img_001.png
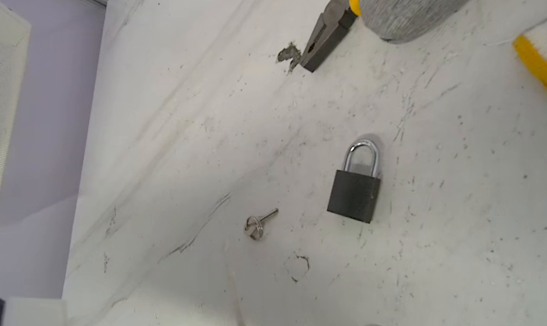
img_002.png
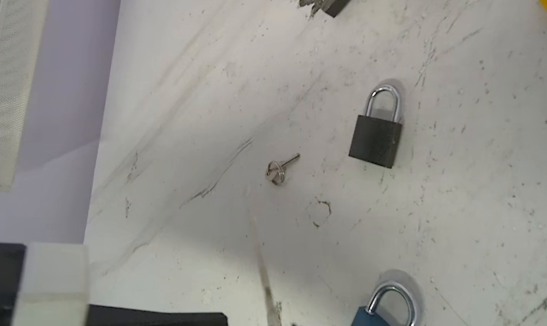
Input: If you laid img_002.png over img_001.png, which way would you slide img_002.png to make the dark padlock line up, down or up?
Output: down
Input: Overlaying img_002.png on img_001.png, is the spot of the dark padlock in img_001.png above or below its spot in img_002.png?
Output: below
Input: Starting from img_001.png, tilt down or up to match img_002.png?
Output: down
